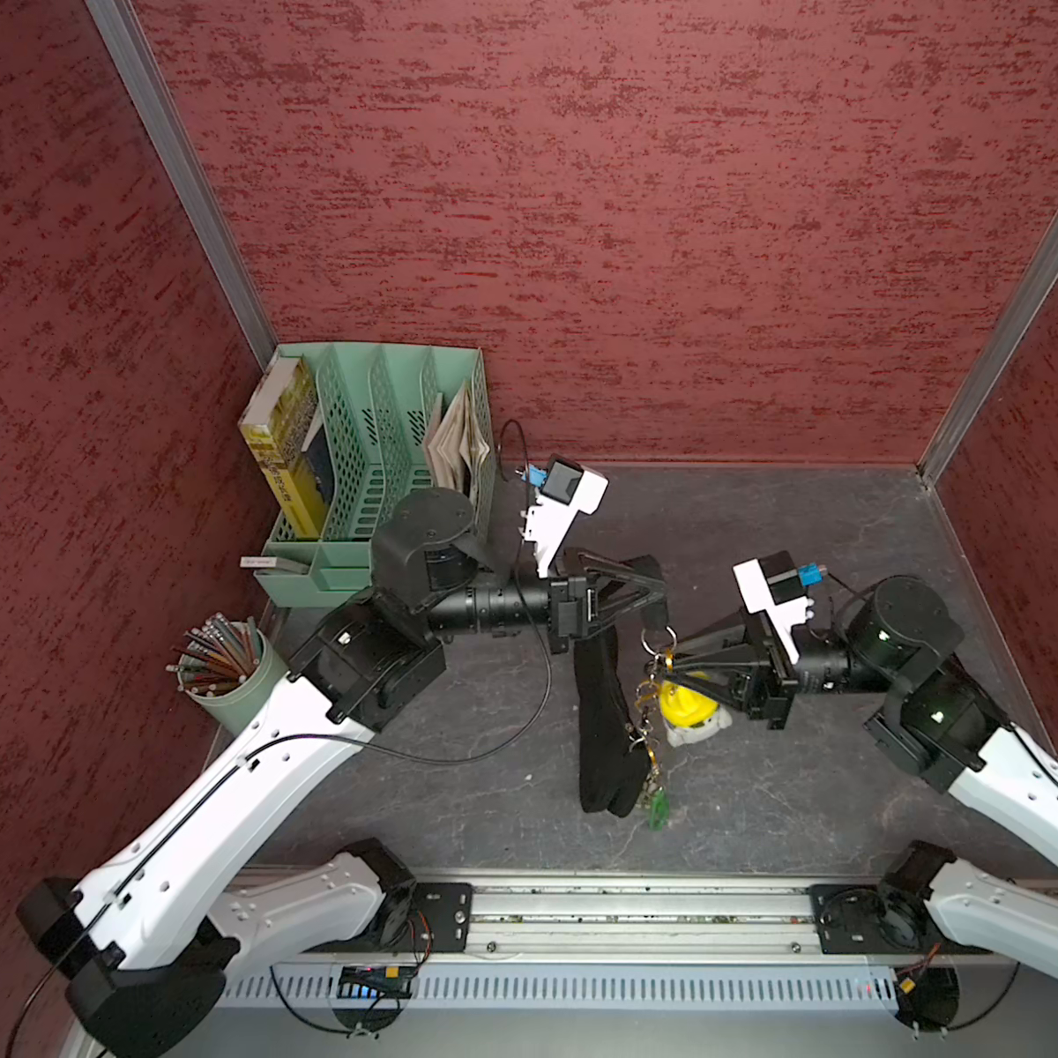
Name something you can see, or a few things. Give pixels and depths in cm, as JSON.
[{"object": "yellow book", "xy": [273, 426], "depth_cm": 92.2}]
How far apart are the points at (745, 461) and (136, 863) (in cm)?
110.0
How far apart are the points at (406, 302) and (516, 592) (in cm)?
68.7
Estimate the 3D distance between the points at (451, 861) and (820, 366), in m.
0.943
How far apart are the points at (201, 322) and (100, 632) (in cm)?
44.7
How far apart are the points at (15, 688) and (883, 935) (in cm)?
95.2
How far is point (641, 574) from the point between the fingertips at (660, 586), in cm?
2.3
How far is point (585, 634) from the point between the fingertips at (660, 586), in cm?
7.7
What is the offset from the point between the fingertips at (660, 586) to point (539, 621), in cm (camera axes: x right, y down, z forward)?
-10.0, 2.4, -3.7
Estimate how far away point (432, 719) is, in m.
0.919
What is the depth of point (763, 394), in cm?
114.3
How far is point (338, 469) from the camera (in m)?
1.077
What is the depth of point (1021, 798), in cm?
47.1
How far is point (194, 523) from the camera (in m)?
0.891
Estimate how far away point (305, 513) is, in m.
1.040
